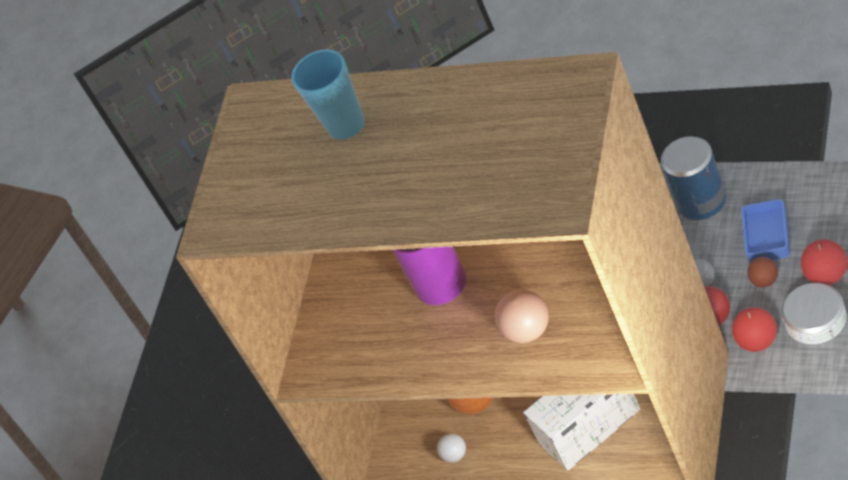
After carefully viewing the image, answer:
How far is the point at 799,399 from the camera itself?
403.6 centimetres

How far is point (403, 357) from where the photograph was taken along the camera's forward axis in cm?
278.4

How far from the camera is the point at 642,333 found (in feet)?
8.524

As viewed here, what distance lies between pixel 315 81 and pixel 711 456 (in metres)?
0.757

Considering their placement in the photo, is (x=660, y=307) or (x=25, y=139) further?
(x=25, y=139)

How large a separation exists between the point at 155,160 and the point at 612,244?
94.8cm

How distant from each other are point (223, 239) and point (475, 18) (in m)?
0.882

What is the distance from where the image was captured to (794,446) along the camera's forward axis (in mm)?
3977

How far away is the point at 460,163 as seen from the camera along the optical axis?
253.2 cm

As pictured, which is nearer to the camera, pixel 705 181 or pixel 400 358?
pixel 400 358

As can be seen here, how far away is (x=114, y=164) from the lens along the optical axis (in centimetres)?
501.7

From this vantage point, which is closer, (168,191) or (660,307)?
(660,307)

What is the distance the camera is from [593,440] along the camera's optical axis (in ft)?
9.749

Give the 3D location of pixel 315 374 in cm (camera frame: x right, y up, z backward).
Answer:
(-14.0, -17.4, -281.3)

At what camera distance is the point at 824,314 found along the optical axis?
296.6cm

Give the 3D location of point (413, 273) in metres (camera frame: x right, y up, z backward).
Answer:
(-0.013, -0.043, -2.774)

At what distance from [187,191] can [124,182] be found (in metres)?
1.727
